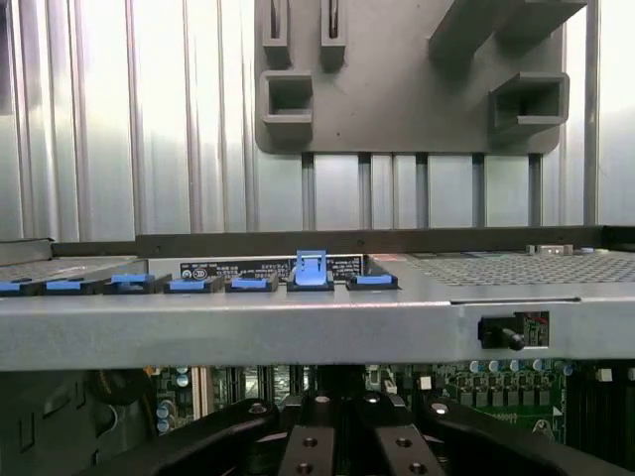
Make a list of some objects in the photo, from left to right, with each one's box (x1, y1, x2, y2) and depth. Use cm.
metal server chassis: [0, 227, 635, 371], 10.5 cm
green circuit board: [152, 367, 194, 434], 25.8 cm
gray plastic tool holder: [255, 0, 588, 155], 26.2 cm
green circuit board: [431, 360, 566, 443], 25.2 cm

